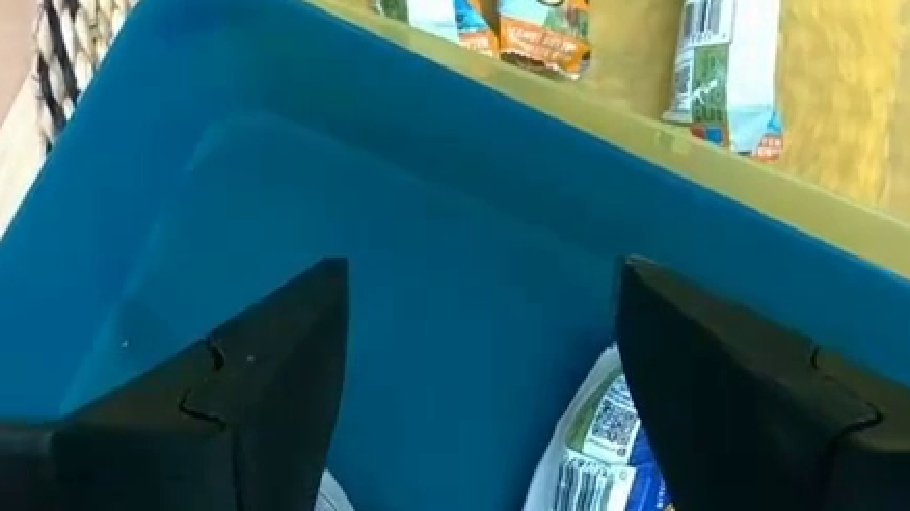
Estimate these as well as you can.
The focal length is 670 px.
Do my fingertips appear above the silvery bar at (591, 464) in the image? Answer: Yes.
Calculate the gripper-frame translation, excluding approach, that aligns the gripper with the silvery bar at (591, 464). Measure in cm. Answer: Shift it 4.1 cm to the right and 8.0 cm down.
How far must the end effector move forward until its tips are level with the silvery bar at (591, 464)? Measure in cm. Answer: 4.5 cm more.
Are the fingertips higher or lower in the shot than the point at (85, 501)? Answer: The fingertips are higher in the shot.
